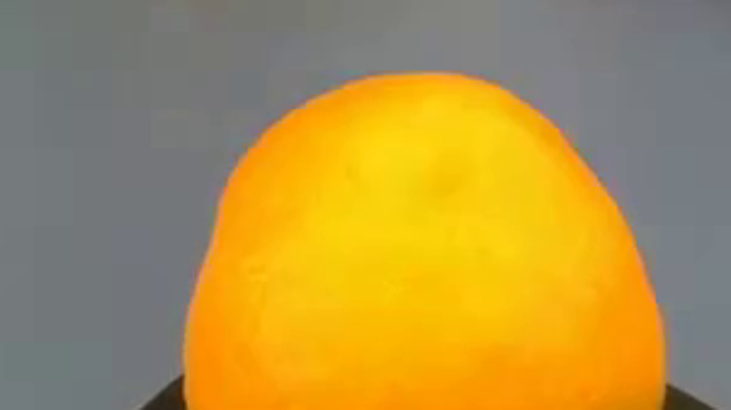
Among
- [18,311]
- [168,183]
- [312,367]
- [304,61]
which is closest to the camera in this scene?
[312,367]

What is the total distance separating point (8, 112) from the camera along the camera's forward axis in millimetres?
325

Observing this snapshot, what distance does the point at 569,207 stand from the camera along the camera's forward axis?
0.078 metres

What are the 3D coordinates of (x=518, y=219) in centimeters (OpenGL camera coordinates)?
(1.4, -0.1, -7.4)

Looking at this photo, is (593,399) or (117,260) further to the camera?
(117,260)

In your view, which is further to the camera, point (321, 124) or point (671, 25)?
point (671, 25)

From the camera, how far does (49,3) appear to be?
37.8cm

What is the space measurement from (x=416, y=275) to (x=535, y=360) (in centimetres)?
1.3

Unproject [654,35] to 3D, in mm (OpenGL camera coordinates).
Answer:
(132, 78, -383)

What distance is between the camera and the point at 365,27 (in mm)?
375

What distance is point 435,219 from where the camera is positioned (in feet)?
0.234

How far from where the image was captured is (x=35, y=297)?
0.867 feet

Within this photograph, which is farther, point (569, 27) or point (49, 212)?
point (569, 27)

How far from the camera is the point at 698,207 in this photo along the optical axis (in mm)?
311

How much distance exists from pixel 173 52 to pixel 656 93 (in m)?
0.213

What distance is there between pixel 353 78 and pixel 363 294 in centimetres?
28.9

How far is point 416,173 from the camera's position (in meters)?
0.074

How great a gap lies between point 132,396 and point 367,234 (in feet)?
0.638

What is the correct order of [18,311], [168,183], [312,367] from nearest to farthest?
[312,367] < [18,311] < [168,183]

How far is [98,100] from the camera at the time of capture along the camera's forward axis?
0.333 meters

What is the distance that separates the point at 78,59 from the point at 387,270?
319 millimetres

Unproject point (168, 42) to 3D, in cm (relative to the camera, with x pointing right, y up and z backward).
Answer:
(-9.0, 7.4, -36.2)

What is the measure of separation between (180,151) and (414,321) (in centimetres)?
26.2
